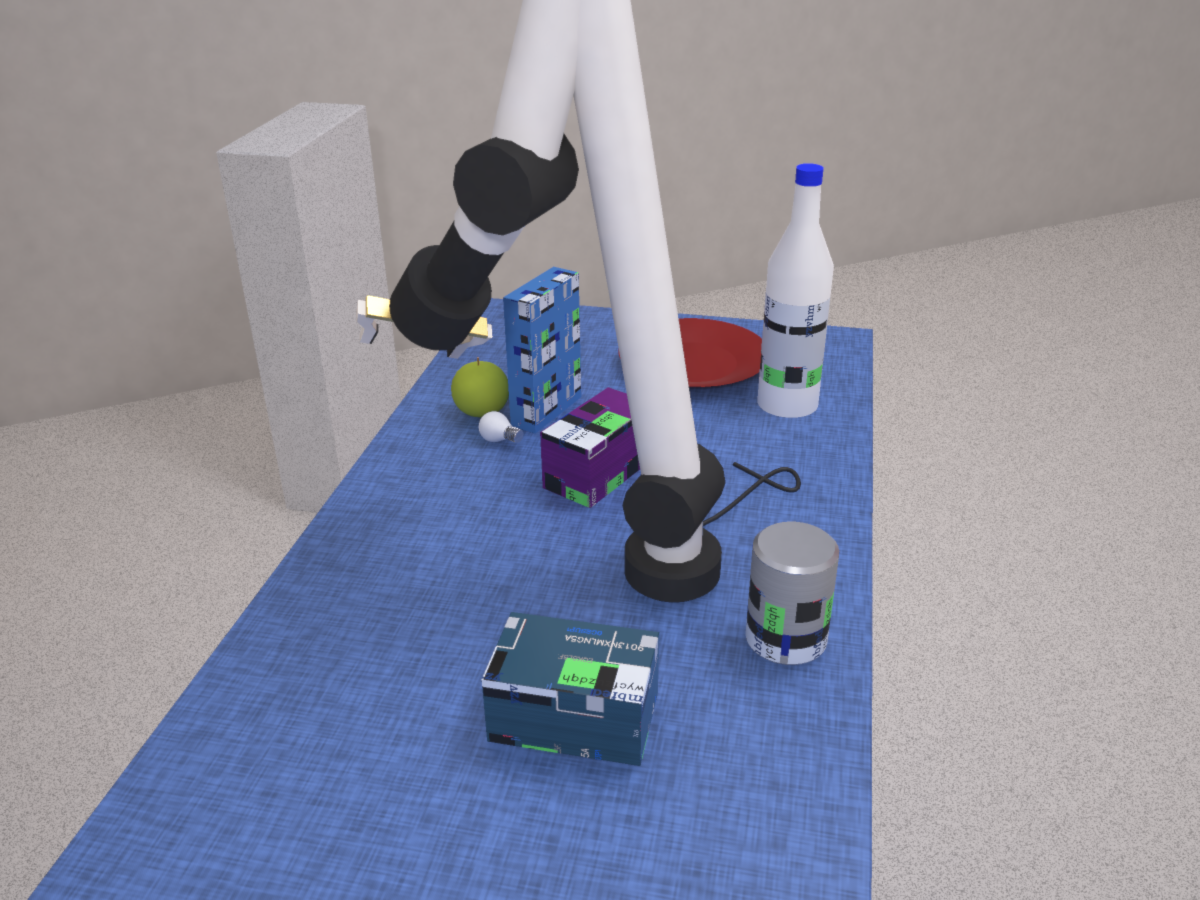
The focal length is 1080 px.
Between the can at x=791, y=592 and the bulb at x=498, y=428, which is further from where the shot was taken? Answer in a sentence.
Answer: The bulb is deeper.
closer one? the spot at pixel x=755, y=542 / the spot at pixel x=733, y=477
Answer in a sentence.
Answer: The spot at pixel x=755, y=542 is nearer.
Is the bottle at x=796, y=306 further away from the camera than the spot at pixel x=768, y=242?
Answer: No
